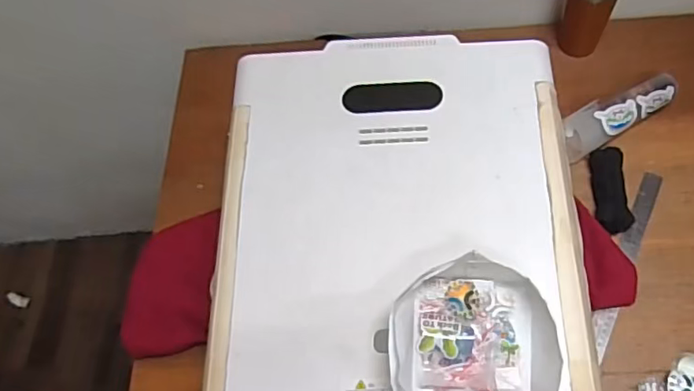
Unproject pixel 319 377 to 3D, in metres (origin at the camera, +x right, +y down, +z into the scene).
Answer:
(-0.026, 0.185, 0.568)

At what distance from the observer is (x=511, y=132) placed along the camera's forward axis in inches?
25.78

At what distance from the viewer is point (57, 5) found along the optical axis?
1.724m

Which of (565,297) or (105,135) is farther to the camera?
(105,135)

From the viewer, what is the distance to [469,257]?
545mm

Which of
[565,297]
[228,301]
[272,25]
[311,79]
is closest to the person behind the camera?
[565,297]

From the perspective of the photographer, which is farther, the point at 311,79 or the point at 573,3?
the point at 573,3

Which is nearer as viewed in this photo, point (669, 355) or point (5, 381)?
point (669, 355)

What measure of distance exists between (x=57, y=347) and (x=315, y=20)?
4.147 ft

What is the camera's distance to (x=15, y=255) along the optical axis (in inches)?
71.53

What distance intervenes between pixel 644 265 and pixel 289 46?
0.673 meters

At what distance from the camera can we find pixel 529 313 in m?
0.552

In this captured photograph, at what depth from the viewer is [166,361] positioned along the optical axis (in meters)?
0.751

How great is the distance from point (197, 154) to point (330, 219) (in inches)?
14.01

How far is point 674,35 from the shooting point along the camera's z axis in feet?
2.851

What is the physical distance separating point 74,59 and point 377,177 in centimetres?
146.1

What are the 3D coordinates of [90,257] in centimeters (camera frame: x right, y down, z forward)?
(-73.2, 18.5, 175.5)

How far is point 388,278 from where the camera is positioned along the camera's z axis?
597 millimetres

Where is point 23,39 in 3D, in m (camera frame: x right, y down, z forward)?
(-0.854, -0.413, 1.693)

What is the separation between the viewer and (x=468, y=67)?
0.702 m

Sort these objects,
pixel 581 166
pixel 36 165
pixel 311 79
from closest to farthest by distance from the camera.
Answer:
pixel 311 79 < pixel 581 166 < pixel 36 165

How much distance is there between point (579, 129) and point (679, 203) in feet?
0.587

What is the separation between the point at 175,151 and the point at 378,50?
1.217 ft
